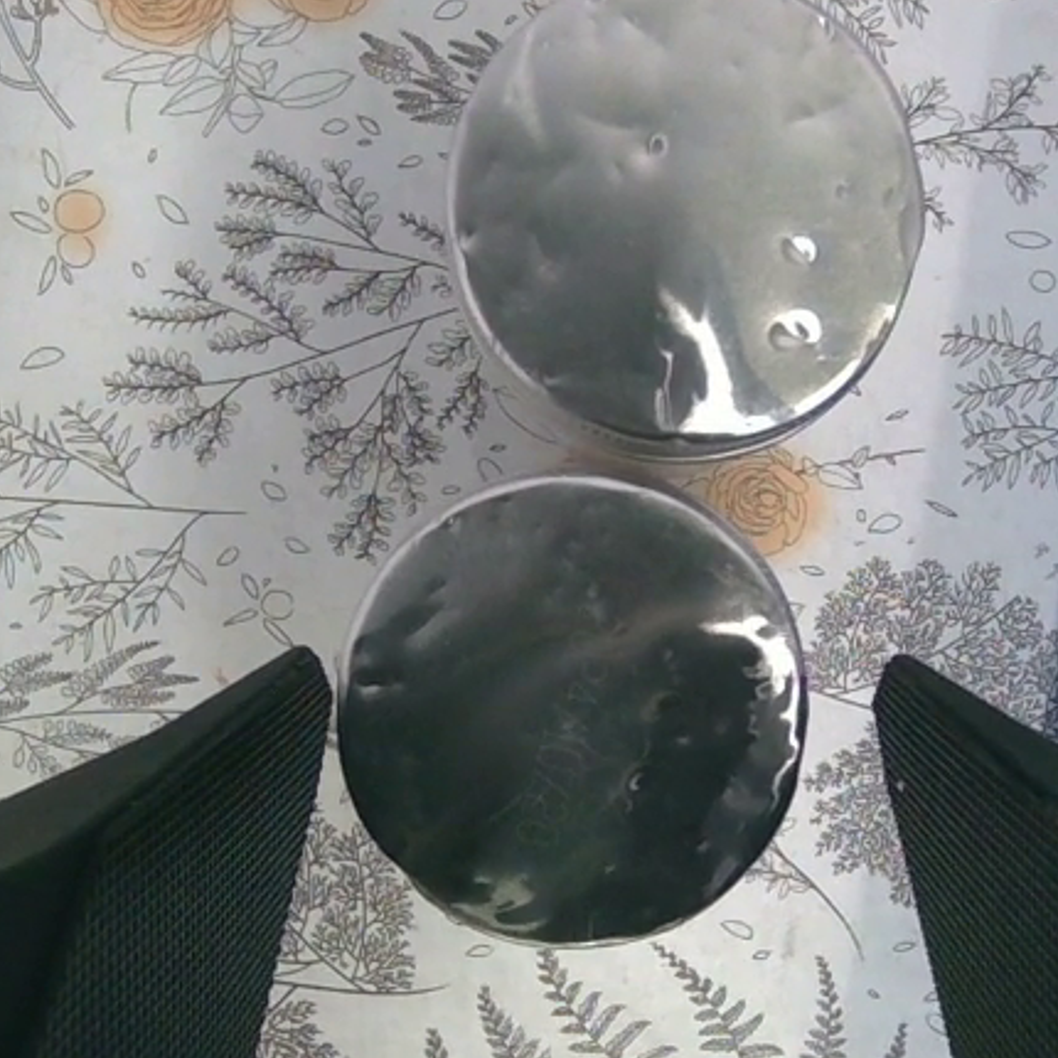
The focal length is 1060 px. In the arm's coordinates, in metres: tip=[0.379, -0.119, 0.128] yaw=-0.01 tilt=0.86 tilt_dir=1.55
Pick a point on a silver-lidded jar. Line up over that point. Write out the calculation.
Silver-lidded jar: at (682, 171)
Where the gripper would land: (604, 673)
Gap right in the image: about 0.008 m
Gap up in the image: about 0.061 m
Image right, in the arm's axes = (cos(yaw), sin(yaw)) = (cos(-0.01), sin(-0.01)) = (1.000, -0.010)
Image up, in the arm's axes = (-sin(yaw), cos(yaw)) = (0.010, 1.000)
Move = gap right * image right + gap up * image up = 0.008 * (1.000, -0.010) + 0.061 * (0.010, 1.000) = (0.009, 0.061) m
Goal = tip + move = (0.379, -0.119) + (0.009, 0.061) = (0.388, -0.058) m
Length of the move = sqrt(0.009^2 + 0.061^2) = 0.062 m
Lined up already (within 0.02 m)? 0.062 >= 0.02, so no
